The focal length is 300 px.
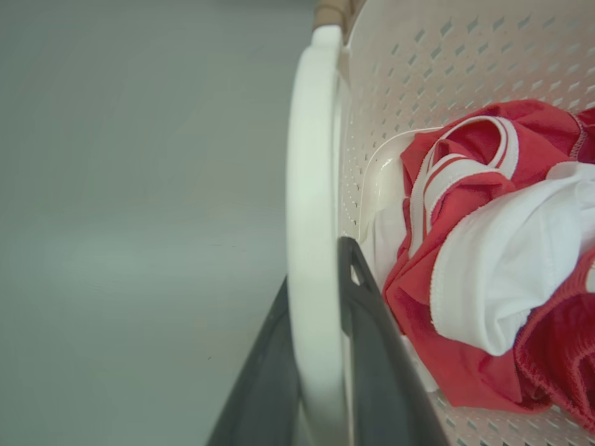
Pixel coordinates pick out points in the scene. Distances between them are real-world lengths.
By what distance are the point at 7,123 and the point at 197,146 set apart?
0.274 meters

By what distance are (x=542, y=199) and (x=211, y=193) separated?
354 millimetres

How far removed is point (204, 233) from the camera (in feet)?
1.247

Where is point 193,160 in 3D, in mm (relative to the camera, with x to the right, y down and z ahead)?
(-134, -80, 407)

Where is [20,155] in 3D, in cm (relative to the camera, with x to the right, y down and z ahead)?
(-37.1, -9.1, 42.5)

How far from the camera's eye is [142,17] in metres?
0.446

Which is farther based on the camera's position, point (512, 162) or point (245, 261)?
point (245, 261)

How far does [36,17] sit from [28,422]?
1.784ft

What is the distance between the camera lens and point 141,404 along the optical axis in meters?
0.293

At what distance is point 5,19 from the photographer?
466mm

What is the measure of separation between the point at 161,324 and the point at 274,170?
221mm

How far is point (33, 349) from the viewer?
37.5cm

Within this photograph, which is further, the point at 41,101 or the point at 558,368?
the point at 41,101

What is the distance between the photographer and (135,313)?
343mm

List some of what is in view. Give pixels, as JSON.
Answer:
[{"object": "white handle", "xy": [310, 154]}]

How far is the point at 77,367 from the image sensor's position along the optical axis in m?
0.351

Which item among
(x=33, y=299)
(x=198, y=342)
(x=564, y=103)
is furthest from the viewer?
(x=33, y=299)

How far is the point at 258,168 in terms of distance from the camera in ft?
1.310
